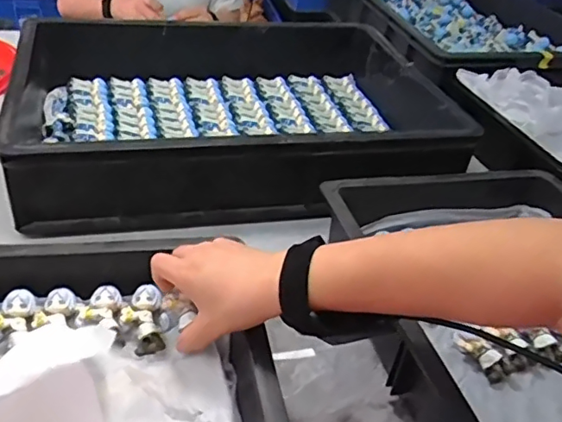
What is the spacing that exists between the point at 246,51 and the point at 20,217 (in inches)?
18.80

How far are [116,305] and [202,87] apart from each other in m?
0.499

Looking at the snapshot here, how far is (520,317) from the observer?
13.77 inches

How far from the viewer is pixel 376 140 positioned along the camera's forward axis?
2.109ft

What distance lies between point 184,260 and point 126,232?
23.3cm

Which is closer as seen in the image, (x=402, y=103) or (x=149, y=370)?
(x=149, y=370)

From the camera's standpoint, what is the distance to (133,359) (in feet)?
1.529

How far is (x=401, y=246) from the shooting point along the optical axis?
14.63 inches

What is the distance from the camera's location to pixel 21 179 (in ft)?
1.848

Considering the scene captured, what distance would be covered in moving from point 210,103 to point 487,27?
0.512 m

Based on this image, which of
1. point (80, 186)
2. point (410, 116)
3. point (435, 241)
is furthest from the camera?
point (410, 116)

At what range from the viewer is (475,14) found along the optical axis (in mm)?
1025

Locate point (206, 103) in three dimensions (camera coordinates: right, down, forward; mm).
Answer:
(-119, -172, 857)

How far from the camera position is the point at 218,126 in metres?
0.807

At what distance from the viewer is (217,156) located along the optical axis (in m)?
0.629

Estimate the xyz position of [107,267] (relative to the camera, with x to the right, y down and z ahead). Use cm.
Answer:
(-16.2, 5.2, 49.6)

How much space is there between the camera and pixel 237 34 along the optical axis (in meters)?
0.886

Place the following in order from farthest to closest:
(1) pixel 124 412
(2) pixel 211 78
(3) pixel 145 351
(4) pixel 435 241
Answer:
(2) pixel 211 78 → (3) pixel 145 351 → (1) pixel 124 412 → (4) pixel 435 241

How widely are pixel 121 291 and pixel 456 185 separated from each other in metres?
0.385

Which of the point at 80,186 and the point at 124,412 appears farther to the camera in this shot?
the point at 80,186

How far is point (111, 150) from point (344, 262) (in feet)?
1.042

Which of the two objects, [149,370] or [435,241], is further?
[149,370]

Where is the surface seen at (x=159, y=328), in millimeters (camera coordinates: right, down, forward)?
(-113, 109, 496)
